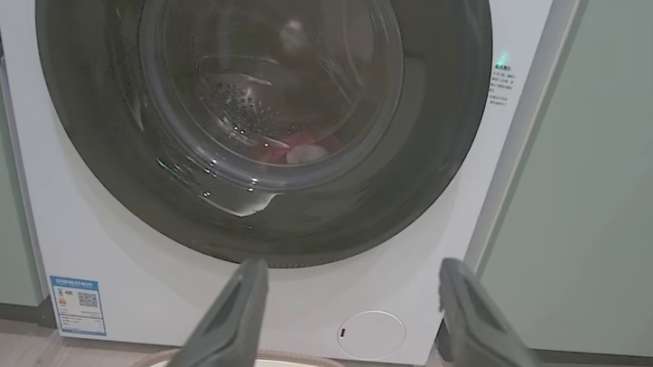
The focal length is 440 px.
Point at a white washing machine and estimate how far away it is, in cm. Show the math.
Location: (265, 58)
Edges: (16, 136), (505, 136)
Apparent size = 505 - 16 = 489 px
Physical size ≈ 61.4 cm
Depth = focal length × physical size / apparent size = 440 × 61.4 / 489 = 55.2 cm
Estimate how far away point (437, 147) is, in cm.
54.1
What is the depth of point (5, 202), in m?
0.584
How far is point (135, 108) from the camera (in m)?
0.525
